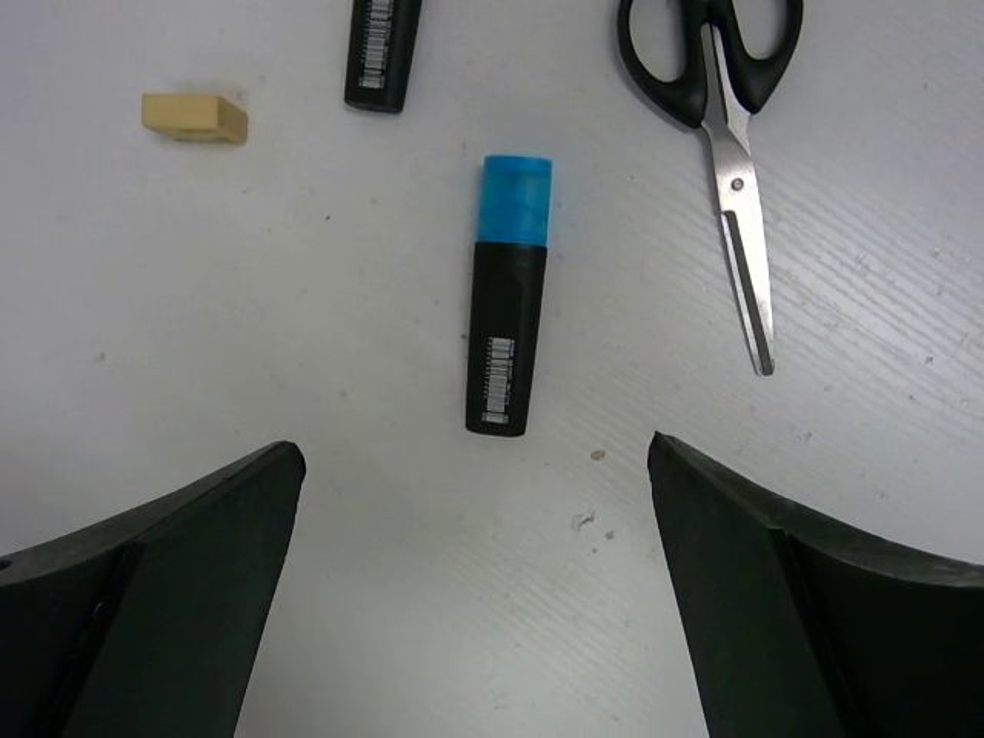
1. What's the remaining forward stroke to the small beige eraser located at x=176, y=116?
144 mm
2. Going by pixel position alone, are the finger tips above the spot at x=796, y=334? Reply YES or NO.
NO
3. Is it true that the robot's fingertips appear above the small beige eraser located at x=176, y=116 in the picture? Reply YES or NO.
NO
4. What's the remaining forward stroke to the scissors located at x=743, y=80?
138 mm
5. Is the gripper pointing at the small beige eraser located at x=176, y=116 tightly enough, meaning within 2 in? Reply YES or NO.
NO
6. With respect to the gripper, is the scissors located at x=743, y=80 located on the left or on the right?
right
